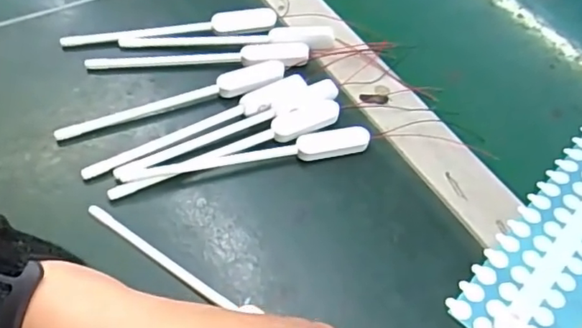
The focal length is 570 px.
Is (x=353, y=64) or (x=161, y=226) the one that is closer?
(x=161, y=226)

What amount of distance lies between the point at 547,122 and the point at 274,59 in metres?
0.186

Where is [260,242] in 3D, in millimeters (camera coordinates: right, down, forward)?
(-17, 43, 310)

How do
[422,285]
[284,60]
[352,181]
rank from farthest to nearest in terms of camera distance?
[284,60] > [352,181] > [422,285]

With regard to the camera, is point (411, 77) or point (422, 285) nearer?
point (422, 285)

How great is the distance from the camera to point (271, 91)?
1.173 feet

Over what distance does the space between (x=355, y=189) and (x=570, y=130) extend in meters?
0.159

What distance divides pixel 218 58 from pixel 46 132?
4.63 inches

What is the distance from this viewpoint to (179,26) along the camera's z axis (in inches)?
15.51

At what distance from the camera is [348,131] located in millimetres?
347

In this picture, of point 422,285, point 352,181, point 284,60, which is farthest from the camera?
point 284,60

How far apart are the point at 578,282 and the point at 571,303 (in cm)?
1.4

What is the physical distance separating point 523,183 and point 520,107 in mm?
66

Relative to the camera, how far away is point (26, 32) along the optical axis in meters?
0.389

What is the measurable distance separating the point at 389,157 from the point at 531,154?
0.092 metres

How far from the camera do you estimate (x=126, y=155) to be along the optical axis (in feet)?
1.084

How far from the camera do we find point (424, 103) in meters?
0.378

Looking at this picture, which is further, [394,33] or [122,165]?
[394,33]

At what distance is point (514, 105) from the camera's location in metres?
0.387

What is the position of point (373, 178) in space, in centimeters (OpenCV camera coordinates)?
(4.9, 0.9, 33.7)

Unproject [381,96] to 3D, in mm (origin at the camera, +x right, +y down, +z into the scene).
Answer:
(60, -45, 379)

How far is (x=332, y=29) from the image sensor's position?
398 mm

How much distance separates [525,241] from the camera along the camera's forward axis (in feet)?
1.044
